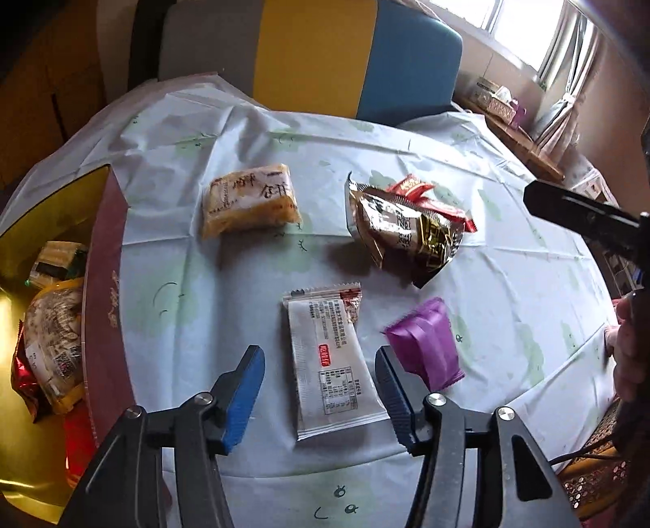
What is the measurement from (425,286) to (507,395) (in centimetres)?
12.6

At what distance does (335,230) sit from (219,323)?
11.7cm

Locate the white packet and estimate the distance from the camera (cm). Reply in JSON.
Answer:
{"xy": [331, 366], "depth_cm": 14.1}

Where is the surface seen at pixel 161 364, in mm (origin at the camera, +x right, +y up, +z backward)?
(-100, -51, -129)

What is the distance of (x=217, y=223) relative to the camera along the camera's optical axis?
0.17m

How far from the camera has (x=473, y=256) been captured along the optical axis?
9.09 inches

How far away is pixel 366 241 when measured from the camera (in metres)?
0.18

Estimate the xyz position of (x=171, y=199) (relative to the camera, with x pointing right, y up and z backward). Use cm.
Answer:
(-13.8, 7.9, -19.5)

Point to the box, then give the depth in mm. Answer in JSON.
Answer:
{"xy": [104, 293], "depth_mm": 114}

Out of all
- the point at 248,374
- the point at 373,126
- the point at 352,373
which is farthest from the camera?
the point at 373,126

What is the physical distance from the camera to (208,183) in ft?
0.68

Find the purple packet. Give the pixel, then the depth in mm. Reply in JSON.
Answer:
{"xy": [427, 345], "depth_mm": 132}

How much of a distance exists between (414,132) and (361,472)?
0.93 m

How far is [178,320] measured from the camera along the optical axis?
146 millimetres

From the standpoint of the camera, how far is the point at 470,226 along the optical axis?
0.732 feet

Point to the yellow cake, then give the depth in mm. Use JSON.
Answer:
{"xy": [250, 201], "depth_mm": 177}

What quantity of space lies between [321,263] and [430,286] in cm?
9.5

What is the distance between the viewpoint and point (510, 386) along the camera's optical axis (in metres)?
0.16

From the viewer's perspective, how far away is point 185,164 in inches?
8.77

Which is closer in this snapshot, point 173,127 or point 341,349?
point 341,349

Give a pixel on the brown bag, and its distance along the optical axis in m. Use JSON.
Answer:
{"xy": [406, 236], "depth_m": 0.172}

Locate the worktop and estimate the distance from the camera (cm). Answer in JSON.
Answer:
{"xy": [508, 284], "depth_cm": 22.2}

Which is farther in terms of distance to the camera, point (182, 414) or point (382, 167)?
point (382, 167)
